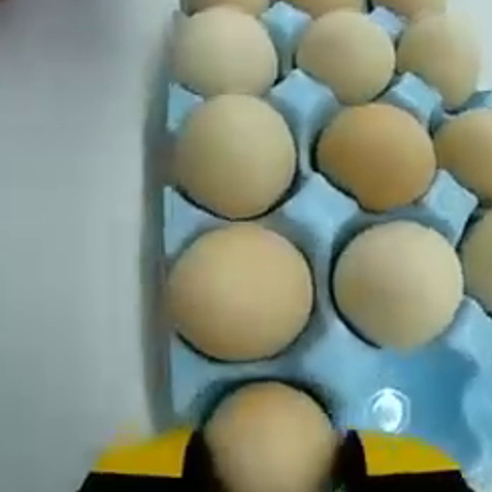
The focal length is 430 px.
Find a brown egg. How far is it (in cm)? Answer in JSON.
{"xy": [374, 150], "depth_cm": 13.5}
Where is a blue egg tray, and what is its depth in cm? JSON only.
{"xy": [476, 392], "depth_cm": 12.9}
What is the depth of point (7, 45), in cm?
20.6
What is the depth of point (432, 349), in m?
0.131
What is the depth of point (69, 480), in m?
0.129
